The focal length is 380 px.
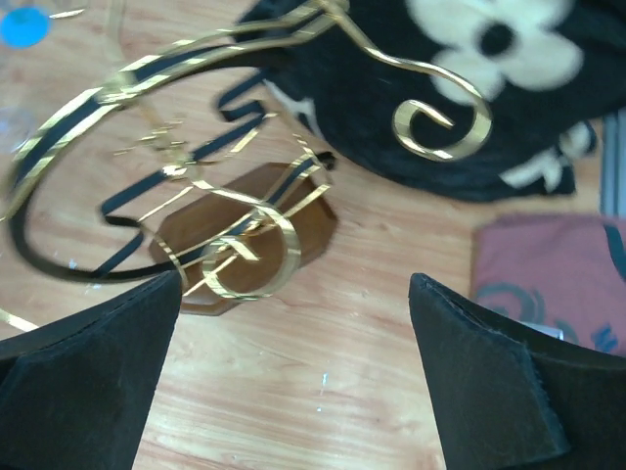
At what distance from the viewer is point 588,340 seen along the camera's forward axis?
1.326 feet

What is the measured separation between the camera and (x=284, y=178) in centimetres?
41.4

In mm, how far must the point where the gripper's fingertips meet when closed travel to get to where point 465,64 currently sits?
211

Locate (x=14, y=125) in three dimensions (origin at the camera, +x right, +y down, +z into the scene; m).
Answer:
(-0.406, -0.146, 0.517)

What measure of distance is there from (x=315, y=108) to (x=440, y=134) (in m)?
0.130

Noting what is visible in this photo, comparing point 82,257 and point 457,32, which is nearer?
point 457,32

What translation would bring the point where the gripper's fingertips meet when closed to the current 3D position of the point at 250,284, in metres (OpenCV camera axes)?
(-0.062, 0.041, 0.294)

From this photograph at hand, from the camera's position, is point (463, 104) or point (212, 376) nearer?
point (463, 104)

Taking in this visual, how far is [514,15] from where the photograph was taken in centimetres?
22.8

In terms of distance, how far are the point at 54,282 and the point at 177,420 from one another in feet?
0.732

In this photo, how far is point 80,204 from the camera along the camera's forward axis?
0.485 m

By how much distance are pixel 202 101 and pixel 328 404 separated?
423mm

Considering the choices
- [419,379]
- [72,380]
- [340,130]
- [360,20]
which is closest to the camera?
[72,380]

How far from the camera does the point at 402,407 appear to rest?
1.365 ft

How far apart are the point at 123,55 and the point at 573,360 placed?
2.081 ft

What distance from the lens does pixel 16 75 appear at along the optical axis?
1.770ft

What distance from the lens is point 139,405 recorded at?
0.373 ft

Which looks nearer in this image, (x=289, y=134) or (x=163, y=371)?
(x=163, y=371)

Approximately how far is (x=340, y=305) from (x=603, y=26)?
33.5cm

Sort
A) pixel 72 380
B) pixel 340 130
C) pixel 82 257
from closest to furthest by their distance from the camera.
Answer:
pixel 72 380
pixel 340 130
pixel 82 257

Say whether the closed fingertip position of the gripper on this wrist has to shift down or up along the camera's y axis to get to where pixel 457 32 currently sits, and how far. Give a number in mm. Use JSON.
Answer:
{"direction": "up", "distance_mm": 150}

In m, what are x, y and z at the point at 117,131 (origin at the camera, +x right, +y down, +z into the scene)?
(-0.262, -0.137, 0.515)

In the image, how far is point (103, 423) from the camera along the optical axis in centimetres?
9.4

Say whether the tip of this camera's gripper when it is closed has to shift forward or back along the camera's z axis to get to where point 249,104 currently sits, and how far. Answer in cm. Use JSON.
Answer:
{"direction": "forward", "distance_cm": 12.0}

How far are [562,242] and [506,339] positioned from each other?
0.428m

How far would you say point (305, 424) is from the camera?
411 millimetres

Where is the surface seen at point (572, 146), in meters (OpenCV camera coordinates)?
(0.279, -0.091, 0.399)
